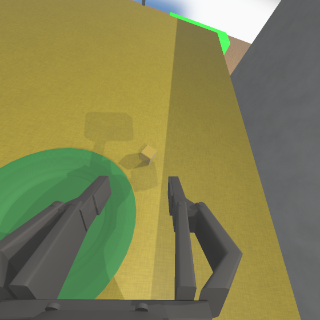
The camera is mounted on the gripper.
> Distance from camera: which is greater, point (287, 61) or the plate @ (65, 184)?
Point (287, 61).
> What's the camera's distance to the block @ (147, 154)?
0.243 metres.
> Am I right that point (299, 68) is closer to the camera than point (169, 152), or not? Reply YES or NO.
NO.
